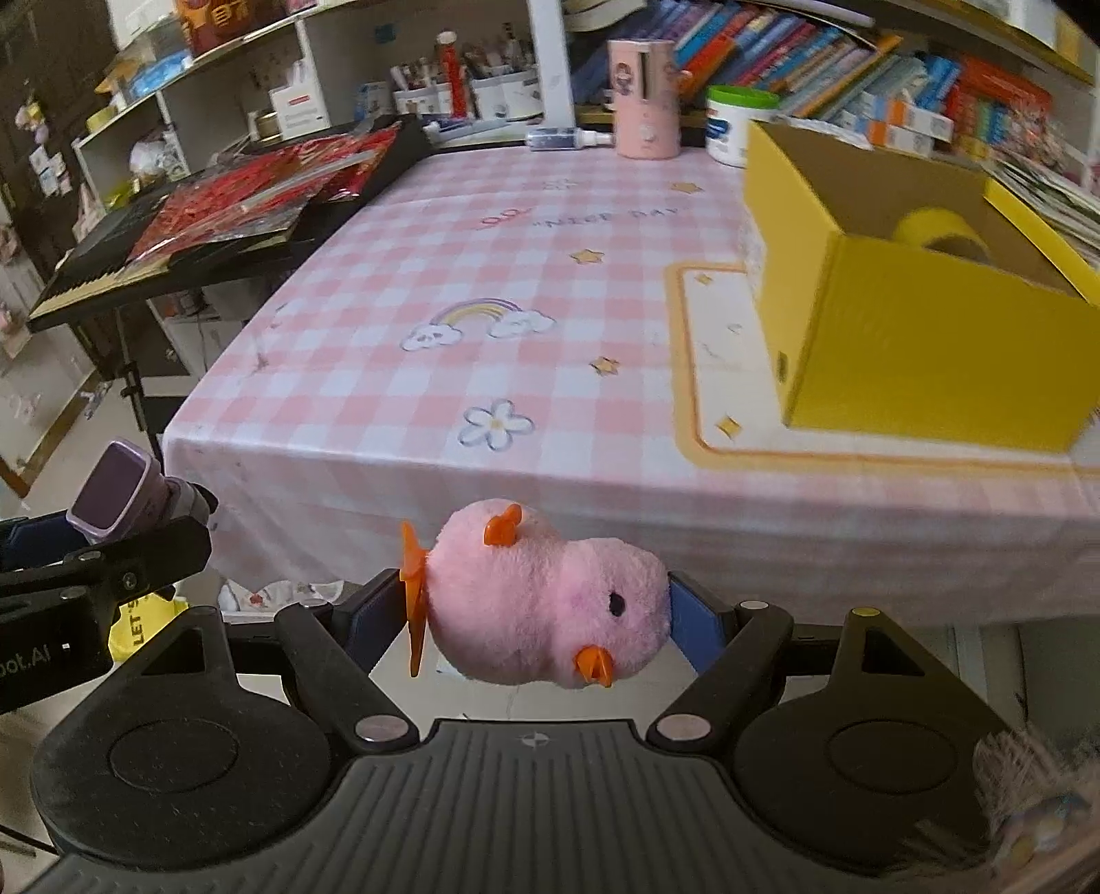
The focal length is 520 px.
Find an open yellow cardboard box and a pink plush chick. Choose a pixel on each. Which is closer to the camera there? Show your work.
Open yellow cardboard box: at (914, 287), depth: about 17.3 cm
Pink plush chick: at (542, 595), depth: about 11.6 cm
Comparison: 11.6 < 17.3
Closer: pink plush chick
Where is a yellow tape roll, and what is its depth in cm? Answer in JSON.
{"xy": [942, 229], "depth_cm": 26.4}
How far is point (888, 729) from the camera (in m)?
0.05
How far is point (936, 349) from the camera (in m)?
0.19
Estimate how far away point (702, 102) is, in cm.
60.6
